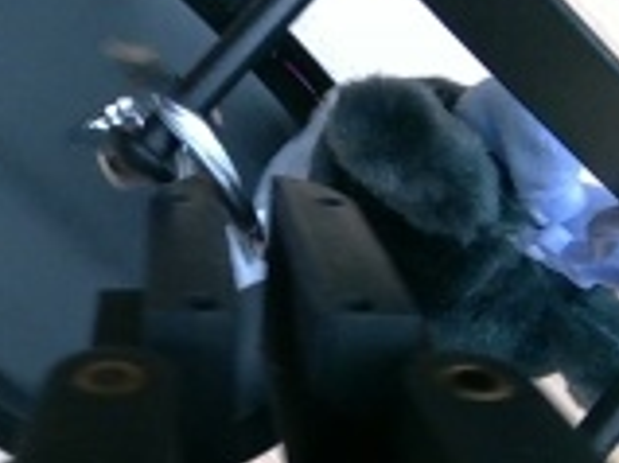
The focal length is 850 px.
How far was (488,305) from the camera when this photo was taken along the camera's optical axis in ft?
0.506

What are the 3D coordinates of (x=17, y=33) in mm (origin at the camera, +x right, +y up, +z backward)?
(-92, 63, -256)

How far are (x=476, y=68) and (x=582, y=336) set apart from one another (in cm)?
16.4

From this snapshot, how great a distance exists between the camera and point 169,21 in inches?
10.54

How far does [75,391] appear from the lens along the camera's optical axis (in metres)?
0.069

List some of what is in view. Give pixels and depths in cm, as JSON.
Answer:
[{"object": "dark fuzzy toy", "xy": [457, 219], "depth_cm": 14.8}]

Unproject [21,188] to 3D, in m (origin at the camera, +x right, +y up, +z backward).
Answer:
(-0.094, 0.014, -0.264)

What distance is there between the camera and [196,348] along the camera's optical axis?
7.8 centimetres

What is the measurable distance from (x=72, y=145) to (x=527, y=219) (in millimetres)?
161

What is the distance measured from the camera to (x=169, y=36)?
0.881 ft

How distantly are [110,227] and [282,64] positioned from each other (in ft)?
0.254

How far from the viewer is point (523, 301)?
6.13 inches

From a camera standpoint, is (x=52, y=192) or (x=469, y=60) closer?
(x=52, y=192)

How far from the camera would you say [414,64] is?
295 mm

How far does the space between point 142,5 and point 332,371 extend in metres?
0.212

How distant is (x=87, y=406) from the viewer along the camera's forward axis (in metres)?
0.067

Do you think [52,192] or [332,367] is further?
[52,192]

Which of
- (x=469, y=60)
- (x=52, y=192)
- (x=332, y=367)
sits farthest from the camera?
(x=469, y=60)
